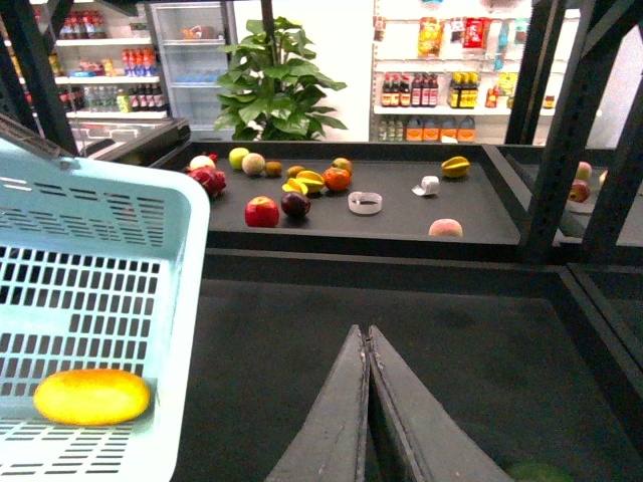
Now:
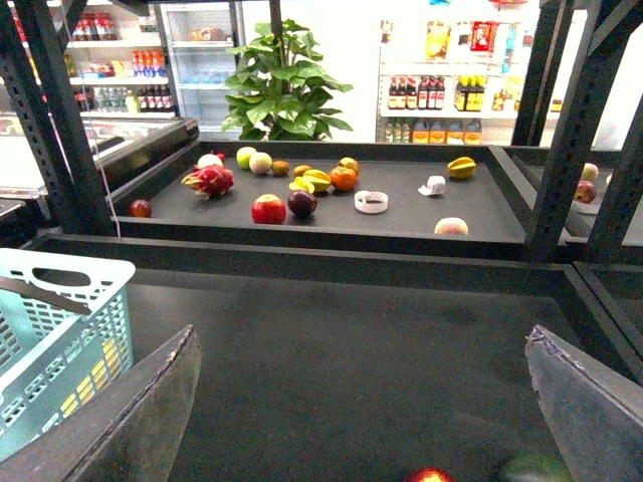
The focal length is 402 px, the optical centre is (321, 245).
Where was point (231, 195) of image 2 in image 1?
[224, 197]
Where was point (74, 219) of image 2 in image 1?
hidden
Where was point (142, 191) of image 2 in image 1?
hidden
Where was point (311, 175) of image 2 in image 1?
[305, 176]
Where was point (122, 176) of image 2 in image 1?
hidden
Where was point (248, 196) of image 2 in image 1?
[241, 198]
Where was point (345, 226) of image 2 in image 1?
[339, 228]
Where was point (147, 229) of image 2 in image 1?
hidden
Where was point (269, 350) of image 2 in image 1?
[263, 357]
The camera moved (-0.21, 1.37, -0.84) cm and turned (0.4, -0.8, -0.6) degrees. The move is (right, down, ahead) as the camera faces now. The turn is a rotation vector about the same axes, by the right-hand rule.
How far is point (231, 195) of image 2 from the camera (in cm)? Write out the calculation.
Same point in image 1: (224, 197)
Lens distortion: small
Without the rotation = (224, 197) rotated by (-0.4, 0.8, 0.6) degrees = (230, 199)
Parallax in y = 199 − 195 = 4 px, too small to triangulate
Depth by eye ≈ 127.8 cm
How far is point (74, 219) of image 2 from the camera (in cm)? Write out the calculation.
Same point in image 1: hidden, so can't triangulate
Depth by eye ≈ 95.9 cm
